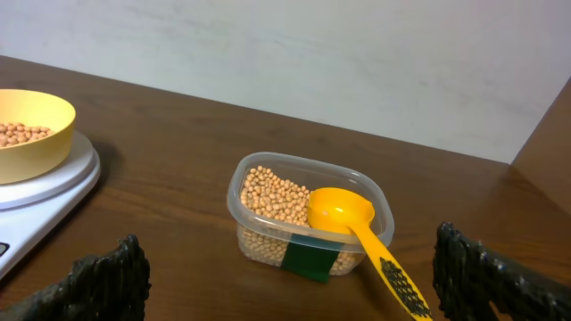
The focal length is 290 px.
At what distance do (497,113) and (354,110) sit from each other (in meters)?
0.307

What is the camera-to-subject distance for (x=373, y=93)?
1.940 ft

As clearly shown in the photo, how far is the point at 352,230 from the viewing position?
0.844 feet

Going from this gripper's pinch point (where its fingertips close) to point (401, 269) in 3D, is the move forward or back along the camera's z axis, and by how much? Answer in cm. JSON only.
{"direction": "forward", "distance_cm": 12.4}

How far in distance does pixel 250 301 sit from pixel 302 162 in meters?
0.153

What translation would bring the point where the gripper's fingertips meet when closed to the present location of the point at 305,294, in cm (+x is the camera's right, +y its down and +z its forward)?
(2.2, 9.4, 17.8)

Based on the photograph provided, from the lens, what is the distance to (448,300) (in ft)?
0.264

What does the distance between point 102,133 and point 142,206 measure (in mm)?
174

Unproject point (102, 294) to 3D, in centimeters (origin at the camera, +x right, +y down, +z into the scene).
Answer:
(-4.8, 3.6, 7.6)

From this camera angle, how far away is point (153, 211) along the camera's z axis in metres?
0.317

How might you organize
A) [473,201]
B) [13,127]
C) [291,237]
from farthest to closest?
[473,201]
[13,127]
[291,237]

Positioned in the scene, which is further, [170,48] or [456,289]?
[170,48]

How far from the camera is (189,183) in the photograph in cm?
37.1

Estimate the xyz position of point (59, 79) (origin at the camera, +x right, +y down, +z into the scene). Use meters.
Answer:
(-0.419, -0.149, 0.538)

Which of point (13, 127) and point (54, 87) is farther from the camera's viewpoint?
point (54, 87)

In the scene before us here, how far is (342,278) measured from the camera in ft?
0.974

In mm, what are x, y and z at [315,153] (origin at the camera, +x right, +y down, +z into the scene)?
(57, -9, 507)

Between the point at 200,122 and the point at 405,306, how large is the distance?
42.8cm

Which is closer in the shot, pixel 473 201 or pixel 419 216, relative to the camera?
pixel 419 216

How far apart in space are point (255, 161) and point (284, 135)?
0.761 ft

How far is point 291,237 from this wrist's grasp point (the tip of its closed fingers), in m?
0.150

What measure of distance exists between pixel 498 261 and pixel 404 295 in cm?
15.3

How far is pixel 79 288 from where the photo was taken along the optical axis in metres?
0.070

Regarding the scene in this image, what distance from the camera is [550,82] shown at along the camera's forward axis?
579mm

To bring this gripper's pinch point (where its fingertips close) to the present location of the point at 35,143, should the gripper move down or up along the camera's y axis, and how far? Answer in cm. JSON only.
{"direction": "up", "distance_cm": 4.8}

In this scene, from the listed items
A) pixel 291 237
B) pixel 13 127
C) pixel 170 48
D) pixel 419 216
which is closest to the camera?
pixel 291 237

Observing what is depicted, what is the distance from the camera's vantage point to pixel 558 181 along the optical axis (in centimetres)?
56.5
